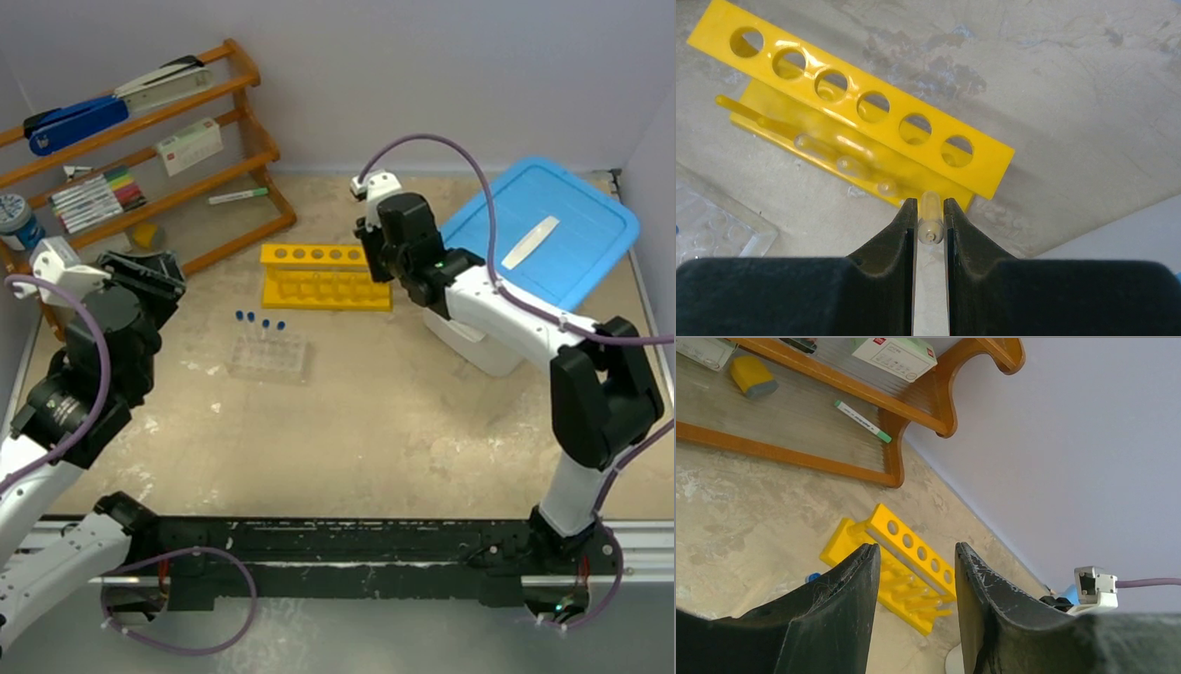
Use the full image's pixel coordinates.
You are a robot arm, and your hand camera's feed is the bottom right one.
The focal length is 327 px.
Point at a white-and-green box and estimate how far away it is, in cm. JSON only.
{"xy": [892, 346], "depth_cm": 41.8}
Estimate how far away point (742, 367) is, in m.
0.427
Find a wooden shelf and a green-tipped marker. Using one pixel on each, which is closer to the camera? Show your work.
Wooden shelf: pixel (835, 382), depth ≈ 38.1 cm
Green-tipped marker: pixel (861, 420), depth ≈ 57.6 cm
Comparison: 38.1 < 57.6
Closer to the camera: wooden shelf
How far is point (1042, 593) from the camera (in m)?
0.963
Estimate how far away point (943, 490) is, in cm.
74.6
